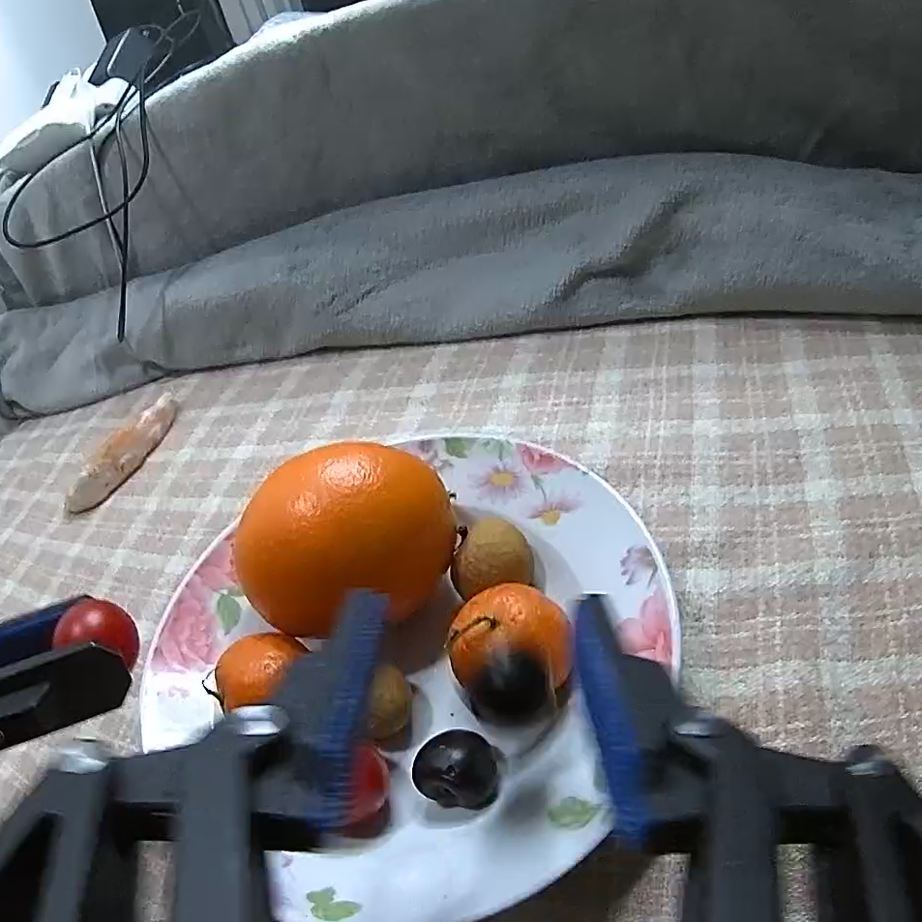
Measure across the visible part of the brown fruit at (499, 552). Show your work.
Real size ≈ 2.6 cm
Edge pixels: (451, 562), (530, 546)
Size in pixels = √((530 − 451)² + (562 − 546)²) = 81 px
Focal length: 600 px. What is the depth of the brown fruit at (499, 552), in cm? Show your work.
Distance = focal length × real size / size in pixels = 600 × 2.6 / 81 = 19.3 cm
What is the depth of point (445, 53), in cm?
27.0
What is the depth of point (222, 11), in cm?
80.0
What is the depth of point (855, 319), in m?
0.262
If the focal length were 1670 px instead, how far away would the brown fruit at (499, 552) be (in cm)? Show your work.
Distance = focal length × real size / size in pixels = 1670 × 2.6 / 81 = 53.6 cm
